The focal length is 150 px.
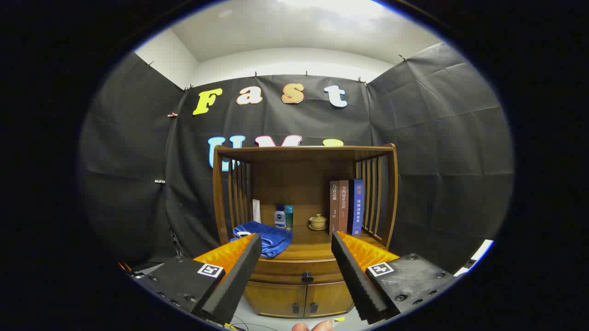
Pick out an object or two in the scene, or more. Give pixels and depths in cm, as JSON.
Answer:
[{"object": "cabinet", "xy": [303, 207], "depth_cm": 73.7}, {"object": "countertop", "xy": [306, 250], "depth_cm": 44.4}]

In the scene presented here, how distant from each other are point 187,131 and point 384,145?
146.1 cm

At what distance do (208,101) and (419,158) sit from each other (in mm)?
1844

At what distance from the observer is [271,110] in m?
1.161

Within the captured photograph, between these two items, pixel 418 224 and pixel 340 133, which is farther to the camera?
pixel 340 133

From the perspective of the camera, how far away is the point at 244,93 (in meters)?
1.176

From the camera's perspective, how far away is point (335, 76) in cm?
127.5

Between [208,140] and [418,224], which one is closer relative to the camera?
[418,224]

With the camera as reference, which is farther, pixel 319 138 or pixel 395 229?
pixel 319 138

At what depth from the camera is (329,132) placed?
3.872 ft

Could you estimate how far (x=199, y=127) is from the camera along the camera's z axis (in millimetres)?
1079

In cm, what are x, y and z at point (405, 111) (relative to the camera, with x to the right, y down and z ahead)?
(82.7, -53.2, 85.1)

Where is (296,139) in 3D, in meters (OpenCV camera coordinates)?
(-0.013, -0.288, 1.150)

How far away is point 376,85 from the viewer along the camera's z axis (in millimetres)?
1124

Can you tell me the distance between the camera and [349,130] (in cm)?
119.2

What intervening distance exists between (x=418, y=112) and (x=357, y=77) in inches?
37.11

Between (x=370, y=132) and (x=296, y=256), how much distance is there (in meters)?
1.253

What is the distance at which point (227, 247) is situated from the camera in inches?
4.02
